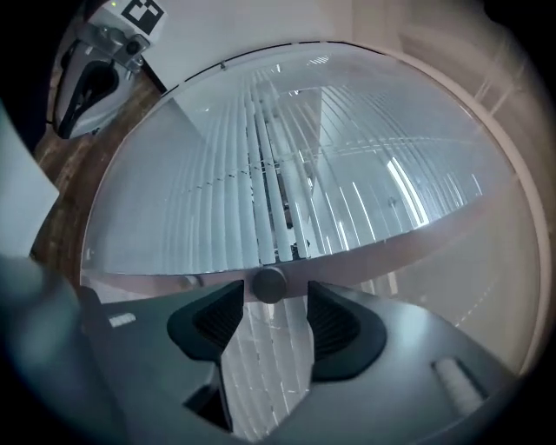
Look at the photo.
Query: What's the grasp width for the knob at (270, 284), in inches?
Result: 1
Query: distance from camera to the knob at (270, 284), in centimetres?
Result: 10
